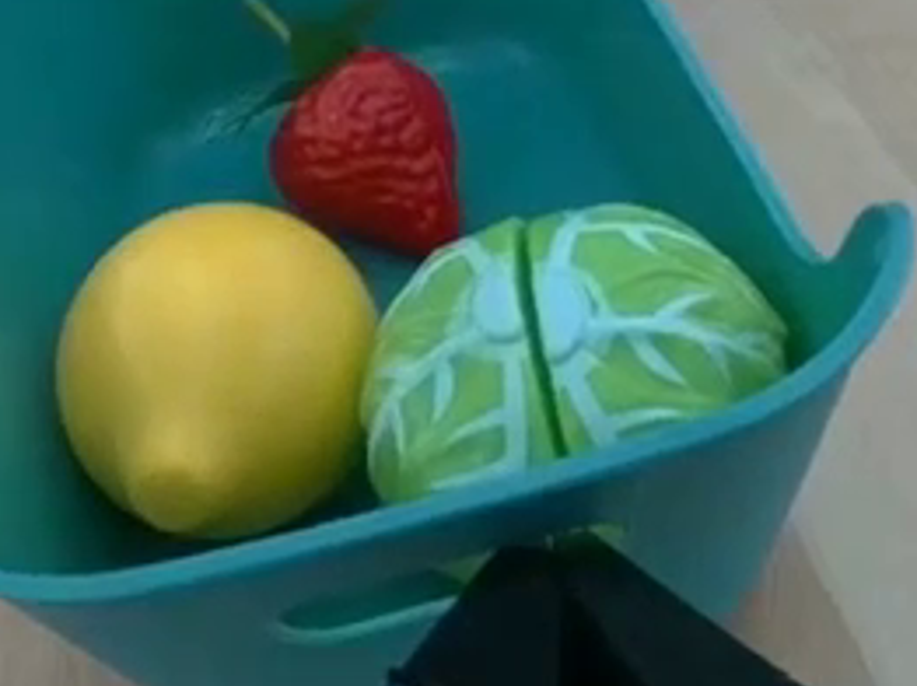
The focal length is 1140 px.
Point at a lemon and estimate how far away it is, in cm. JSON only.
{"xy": [215, 334], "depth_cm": 13.8}
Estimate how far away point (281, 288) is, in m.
0.143
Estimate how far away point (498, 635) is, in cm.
8.0
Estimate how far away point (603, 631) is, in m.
0.082
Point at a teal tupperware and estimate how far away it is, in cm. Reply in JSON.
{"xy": [99, 61], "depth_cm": 20.9}
